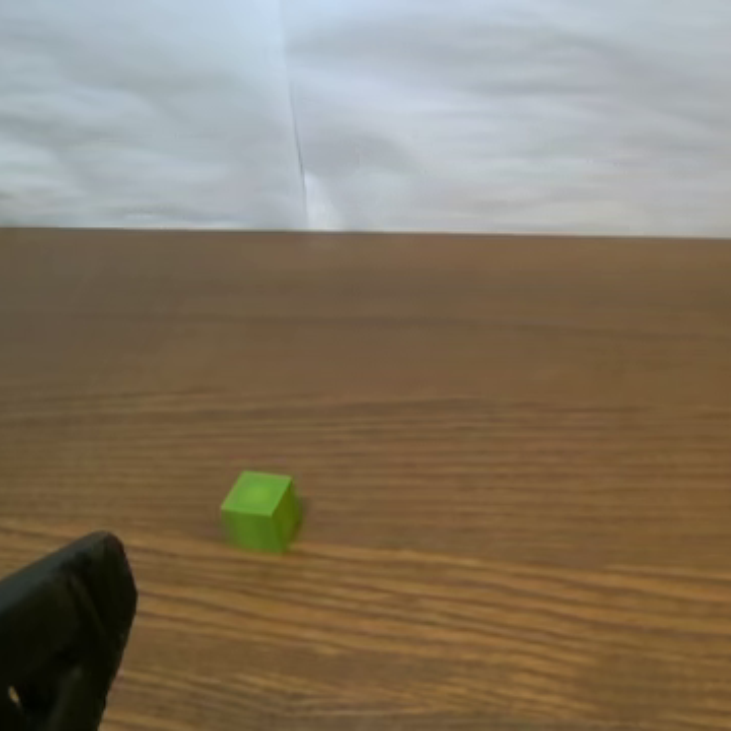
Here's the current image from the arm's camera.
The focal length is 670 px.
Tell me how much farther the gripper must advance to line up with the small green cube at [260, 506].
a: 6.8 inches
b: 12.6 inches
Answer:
a
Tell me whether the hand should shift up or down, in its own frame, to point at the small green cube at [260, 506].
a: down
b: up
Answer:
a
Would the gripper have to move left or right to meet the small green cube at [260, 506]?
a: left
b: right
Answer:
a
